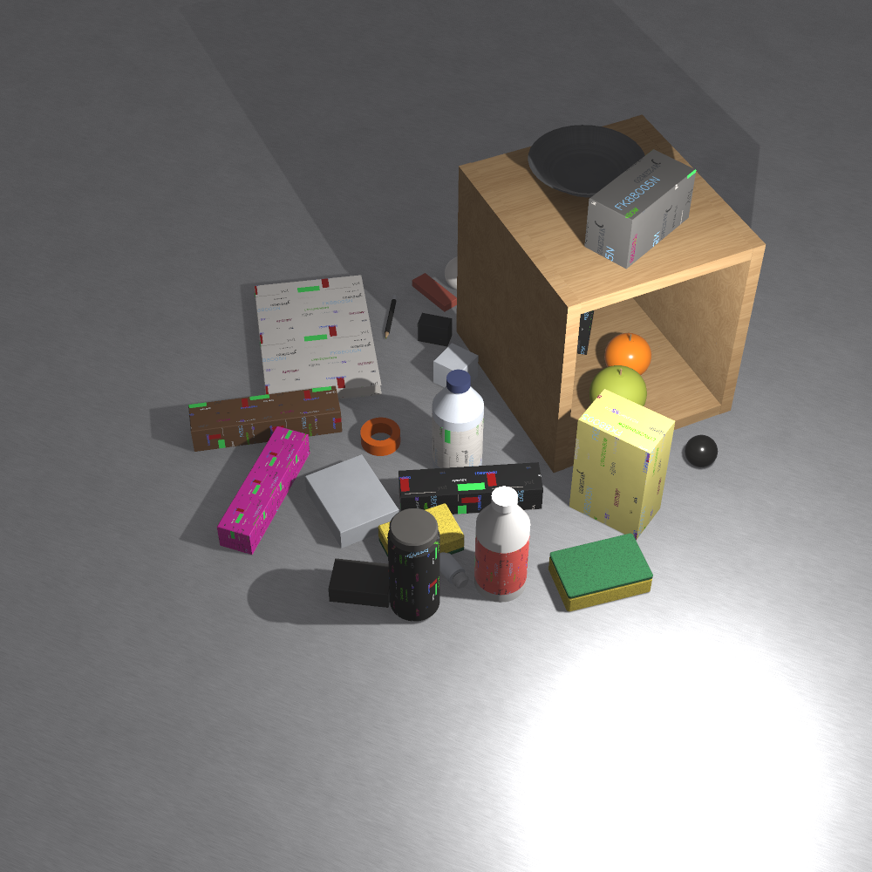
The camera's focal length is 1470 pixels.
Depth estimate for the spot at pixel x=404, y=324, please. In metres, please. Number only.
2.1
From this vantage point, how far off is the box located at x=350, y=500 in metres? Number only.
1.8
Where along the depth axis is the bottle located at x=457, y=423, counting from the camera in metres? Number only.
1.8
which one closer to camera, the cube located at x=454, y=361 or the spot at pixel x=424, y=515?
spot at pixel x=424, y=515
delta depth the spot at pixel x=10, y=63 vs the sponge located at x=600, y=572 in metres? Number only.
0.8
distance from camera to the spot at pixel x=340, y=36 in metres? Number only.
2.6
